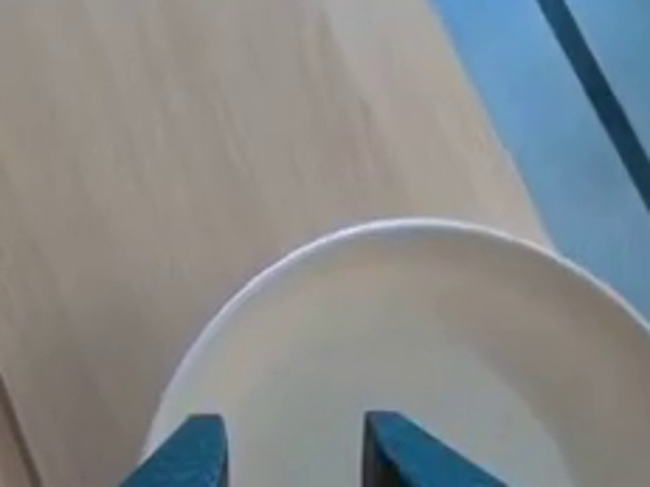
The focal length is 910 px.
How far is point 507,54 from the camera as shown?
6.170 ft

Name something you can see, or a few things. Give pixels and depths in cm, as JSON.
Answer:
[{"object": "cream plate", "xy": [507, 437], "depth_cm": 28.1}]

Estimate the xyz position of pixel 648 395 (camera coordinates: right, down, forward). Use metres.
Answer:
(0.099, 0.048, 0.294)

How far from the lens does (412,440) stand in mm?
97

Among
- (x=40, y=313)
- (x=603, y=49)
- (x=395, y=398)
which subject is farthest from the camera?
(x=603, y=49)

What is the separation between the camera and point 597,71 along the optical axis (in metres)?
1.98

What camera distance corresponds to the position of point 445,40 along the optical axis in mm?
347

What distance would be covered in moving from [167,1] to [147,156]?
0.06 metres

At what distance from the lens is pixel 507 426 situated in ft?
0.93

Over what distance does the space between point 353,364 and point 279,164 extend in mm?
73

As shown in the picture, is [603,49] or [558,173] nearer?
[558,173]

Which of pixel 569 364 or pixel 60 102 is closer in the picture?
pixel 60 102

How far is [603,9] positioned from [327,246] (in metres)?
1.98

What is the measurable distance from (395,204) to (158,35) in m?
0.10

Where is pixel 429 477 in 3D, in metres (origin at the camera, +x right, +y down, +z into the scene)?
(0.009, 0.022, 0.085)

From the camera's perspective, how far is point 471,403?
0.911 feet

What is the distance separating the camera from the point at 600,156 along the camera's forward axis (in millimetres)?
1889

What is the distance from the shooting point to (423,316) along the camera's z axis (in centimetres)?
27.1
